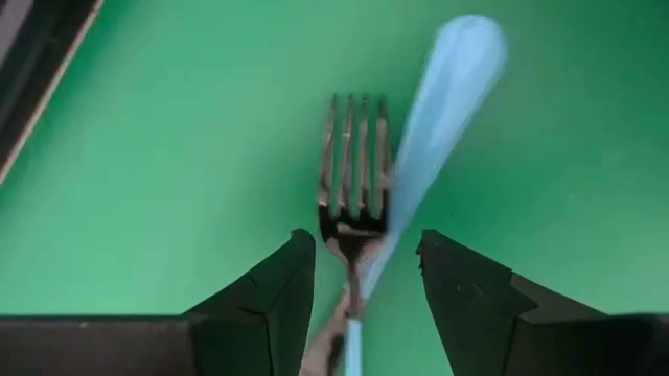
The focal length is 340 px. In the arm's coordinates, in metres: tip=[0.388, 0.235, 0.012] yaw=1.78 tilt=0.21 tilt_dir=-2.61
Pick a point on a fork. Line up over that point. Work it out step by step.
Fork: pixel (353, 183)
Going straight down, the gripper lands at: (368, 247)
Error right in the picture ~ -0.005 m
Error up in the picture ~ 0.021 m
Picture right, in the arm's axes = (cos(yaw), sin(yaw)) = (cos(1.78), sin(1.78)) = (-0.208, 0.978)
Picture up, in the arm's axes = (-sin(yaw), cos(yaw)) = (-0.978, -0.208)
Move = error right * picture right + error up * picture up = -0.005 * (-0.208, 0.978) + 0.021 * (-0.978, -0.208) = (-0.019, -0.009) m
Goal = tip + move = (0.388, 0.235) + (-0.019, -0.009) = (0.369, 0.226) m
Distance to move = sqrt((-0.019)**2 + (-0.009)**2) = 0.021 m
Lined up before the move (within 0.02 m)? 0.021 >= 0.02, so no
